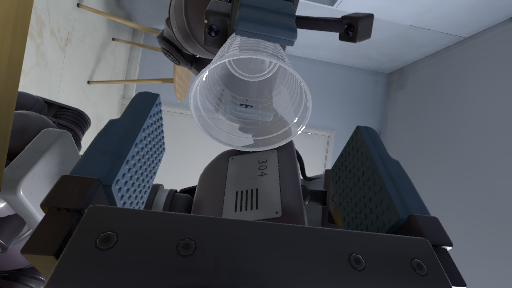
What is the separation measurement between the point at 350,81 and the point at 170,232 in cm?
276.6

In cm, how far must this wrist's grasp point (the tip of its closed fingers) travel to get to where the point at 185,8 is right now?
30.0

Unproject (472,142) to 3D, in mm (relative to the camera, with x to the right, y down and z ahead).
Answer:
(1403, -10, 1617)

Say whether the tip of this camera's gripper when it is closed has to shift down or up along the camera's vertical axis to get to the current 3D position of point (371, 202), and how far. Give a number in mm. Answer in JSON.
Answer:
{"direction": "down", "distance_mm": 27}

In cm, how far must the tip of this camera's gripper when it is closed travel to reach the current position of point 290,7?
10.5

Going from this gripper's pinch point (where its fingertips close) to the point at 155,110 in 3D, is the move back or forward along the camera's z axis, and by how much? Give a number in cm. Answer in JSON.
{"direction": "back", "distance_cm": 2.2}

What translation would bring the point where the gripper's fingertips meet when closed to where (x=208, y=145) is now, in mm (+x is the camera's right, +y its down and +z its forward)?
(-451, 17, 2237)

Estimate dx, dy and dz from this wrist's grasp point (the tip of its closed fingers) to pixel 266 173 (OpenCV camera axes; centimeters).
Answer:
(2.5, 7.5, 47.8)

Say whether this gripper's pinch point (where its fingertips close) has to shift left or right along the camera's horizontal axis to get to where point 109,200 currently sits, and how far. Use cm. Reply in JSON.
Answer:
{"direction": "left", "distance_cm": 4.7}

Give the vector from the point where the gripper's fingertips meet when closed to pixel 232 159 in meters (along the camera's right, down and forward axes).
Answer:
(-0.064, 0.045, 0.542)

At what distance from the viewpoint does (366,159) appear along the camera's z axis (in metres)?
0.11

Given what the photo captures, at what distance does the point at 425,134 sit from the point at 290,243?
2.37 metres

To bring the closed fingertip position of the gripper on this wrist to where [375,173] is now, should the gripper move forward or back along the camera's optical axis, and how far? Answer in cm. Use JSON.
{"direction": "back", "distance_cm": 2.7}

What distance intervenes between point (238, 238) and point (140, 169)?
5.6 centimetres

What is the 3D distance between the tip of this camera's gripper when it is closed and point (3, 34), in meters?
0.29

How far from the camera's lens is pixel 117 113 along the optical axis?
2.22 meters

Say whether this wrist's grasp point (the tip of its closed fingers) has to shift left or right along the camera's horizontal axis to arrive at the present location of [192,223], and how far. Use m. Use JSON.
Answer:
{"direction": "left", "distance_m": 0.016}

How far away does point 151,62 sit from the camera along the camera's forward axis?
7.586ft

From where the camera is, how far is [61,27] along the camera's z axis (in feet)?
4.51

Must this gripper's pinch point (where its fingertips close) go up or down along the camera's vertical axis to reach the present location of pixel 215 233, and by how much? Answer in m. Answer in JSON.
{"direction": "down", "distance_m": 0.025}
